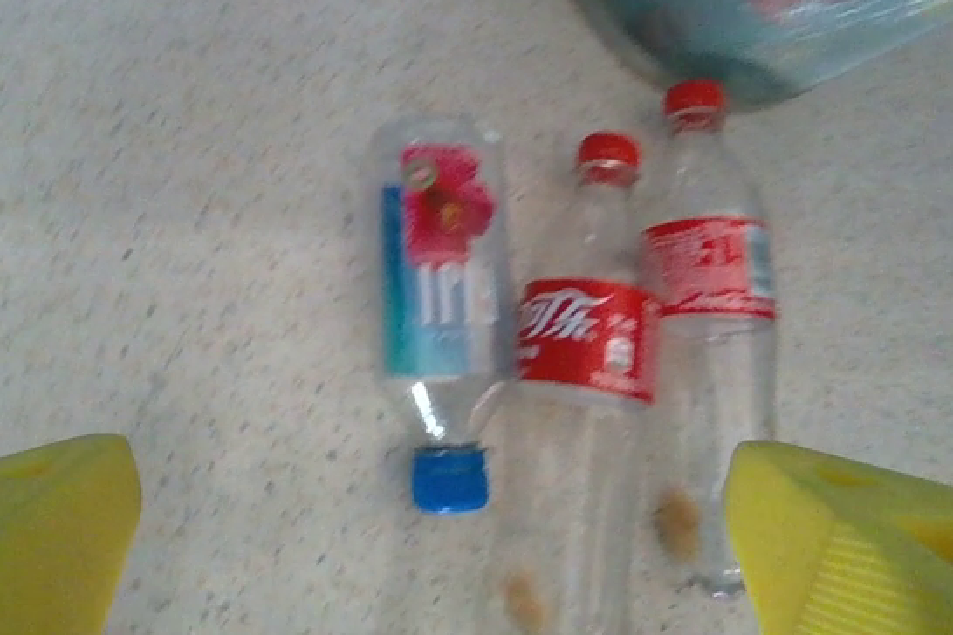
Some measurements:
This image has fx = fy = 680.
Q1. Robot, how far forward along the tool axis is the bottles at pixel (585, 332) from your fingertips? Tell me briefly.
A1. Close to 16.0 centimetres.

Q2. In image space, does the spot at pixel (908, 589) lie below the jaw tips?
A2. Yes.

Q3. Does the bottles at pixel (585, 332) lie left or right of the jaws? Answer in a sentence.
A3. It's right for the bottles at pixel (585, 332).

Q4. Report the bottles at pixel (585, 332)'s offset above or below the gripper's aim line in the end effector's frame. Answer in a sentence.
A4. The gripper should go 9.1 centimetres down.

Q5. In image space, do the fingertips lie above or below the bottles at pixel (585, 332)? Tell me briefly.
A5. The fingertips appear below the bottles at pixel (585, 332) in the photo.

